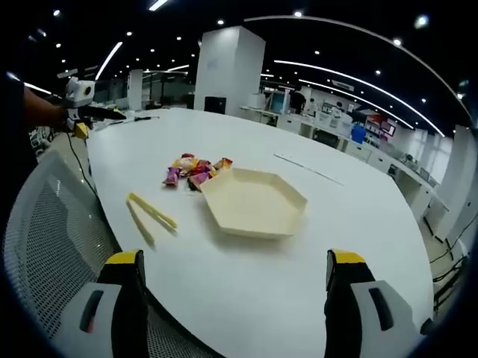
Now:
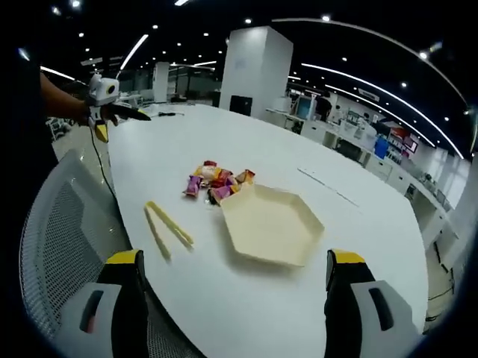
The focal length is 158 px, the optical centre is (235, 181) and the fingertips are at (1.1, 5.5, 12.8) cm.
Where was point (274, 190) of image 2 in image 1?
[252, 171]
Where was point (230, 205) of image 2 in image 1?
[210, 188]
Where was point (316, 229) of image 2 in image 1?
[299, 203]
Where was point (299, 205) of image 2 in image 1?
[279, 183]
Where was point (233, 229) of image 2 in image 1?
[215, 208]
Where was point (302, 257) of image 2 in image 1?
[290, 227]
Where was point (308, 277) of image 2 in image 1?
[298, 246]
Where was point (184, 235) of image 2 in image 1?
[167, 221]
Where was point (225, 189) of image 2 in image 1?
[204, 175]
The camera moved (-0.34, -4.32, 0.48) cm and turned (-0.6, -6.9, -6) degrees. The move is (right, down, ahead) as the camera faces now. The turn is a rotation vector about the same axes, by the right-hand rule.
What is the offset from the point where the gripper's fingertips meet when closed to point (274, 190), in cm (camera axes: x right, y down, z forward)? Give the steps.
Same point in image 1: (252, 171)
Lens distortion: small
Corrected for the turn = (252, 171) rotated by (0.6, 6.9, 6) degrees = (273, 172)
Disparity in y = 172 − 190 = -18 px
Pixels from centre = 172 − 181 = -9 px
Depth = (focal length × move down − pixels from centre × move ahead) / disparity = (158 × (-4.32) − (-9) × 0.48) / (-18) = (-682.56 − (-4.32)) / (-18) = -678.24 / (-18) = 37.7 cm
Right of the camera ≈ 9.5 cm
Down from the camera ≈ 2.1 cm
Offset = (right, down, depth) − fingertips = (9.5, 2.1, 37.7) − (1.1, 5.5, 12.8) = (8.4, -3.4, 24.9) cm
Between the fingers? no
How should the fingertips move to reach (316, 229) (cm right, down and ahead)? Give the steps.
Same point in image 1: (299, 203)
Lens distortion: too large to triangulate
Depth ≈ 29.5 cm
Right of the camera ≈ 17.3 cm
Down from the camera ≈ 10.2 cm
Offset = (right, down, depth) − fingertips = (17.3, 10.2, 29.5) − (1.1, 5.5, 12.8) = (16.2, 4.7, 16.7) cm
Between the fingers? no
